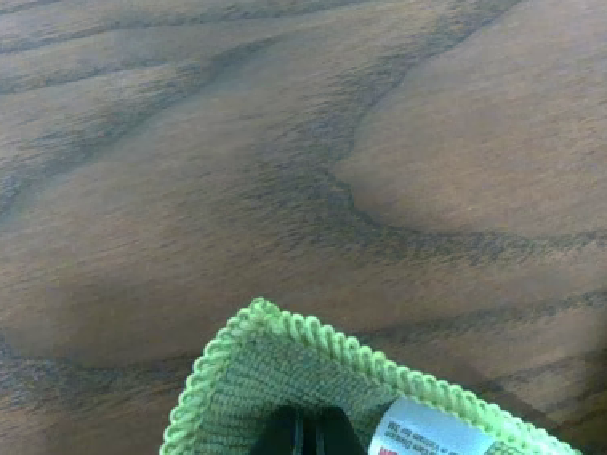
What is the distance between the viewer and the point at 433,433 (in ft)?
0.313

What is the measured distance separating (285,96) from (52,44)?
5.7 cm

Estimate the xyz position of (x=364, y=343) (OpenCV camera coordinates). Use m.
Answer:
(0.012, 0.024, 0.106)

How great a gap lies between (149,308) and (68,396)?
22 millimetres

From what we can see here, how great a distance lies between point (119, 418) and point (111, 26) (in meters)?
0.091

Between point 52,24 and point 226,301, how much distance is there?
8.0 cm

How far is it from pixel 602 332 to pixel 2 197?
0.132 m

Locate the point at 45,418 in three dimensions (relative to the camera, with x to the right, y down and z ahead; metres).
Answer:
(-0.049, 0.036, 0.097)

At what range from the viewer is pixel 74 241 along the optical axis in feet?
0.358

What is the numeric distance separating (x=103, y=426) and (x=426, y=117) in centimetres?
9.7

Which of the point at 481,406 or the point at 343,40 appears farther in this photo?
the point at 343,40

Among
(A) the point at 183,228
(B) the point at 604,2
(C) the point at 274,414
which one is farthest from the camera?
(B) the point at 604,2

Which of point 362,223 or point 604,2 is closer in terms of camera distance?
point 362,223

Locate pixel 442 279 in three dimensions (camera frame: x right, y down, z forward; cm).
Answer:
(3.0, 1.1, 11.1)

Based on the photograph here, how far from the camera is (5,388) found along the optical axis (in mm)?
99

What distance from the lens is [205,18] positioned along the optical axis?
0.425 ft

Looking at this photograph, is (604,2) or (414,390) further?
(604,2)

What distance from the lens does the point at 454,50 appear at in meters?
0.131

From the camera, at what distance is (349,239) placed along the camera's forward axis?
0.113m

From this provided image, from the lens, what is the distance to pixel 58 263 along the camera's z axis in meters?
0.107

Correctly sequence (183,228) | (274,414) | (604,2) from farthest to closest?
(604,2) > (183,228) > (274,414)

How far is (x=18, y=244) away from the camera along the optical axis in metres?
0.108

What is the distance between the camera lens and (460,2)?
0.136 m
